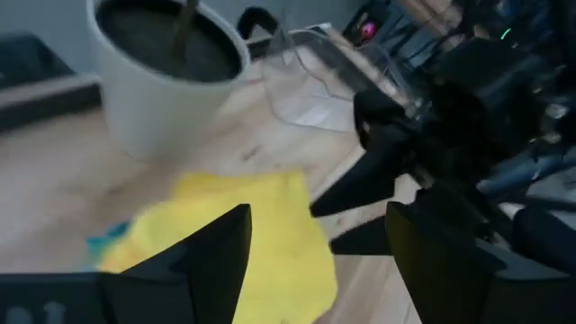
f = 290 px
1. how much further does the gripper need to advance to be level with the yellow towel at pixel x=289, y=287
3.7 inches or so.
2. By how much, and which way, is the yellow towel at pixel x=289, y=287 off to the side of the gripper?
Best guess: 0.5 inches to the left.
3. What vertical jog, in the gripper's own frame, puts the fingertips in line with the yellow towel at pixel x=289, y=287?
Around 4.7 inches down, I think.
